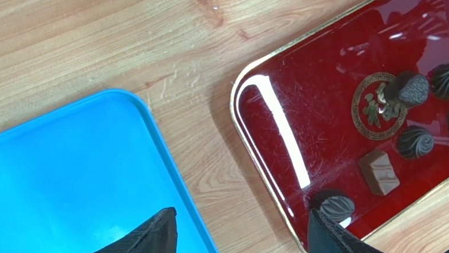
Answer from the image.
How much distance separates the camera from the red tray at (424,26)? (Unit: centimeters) 30.8 cm
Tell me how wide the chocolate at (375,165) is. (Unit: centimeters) 2.4 cm
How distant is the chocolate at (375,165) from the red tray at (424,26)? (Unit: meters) 0.123 m
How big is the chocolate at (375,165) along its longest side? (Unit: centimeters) 3.7 cm
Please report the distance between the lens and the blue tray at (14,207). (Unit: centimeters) 23.9 cm
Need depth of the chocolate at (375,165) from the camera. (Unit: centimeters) 30.3 cm
